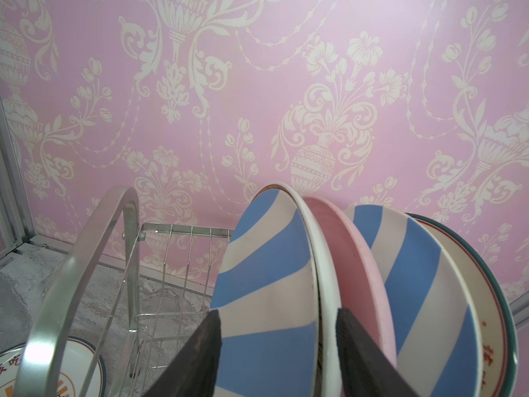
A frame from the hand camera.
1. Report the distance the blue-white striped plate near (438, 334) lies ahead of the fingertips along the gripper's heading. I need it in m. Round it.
The blue-white striped plate near (438, 334): 0.04 meters.
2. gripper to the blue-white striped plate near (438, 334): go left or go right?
It's right for the blue-white striped plate near (438, 334).
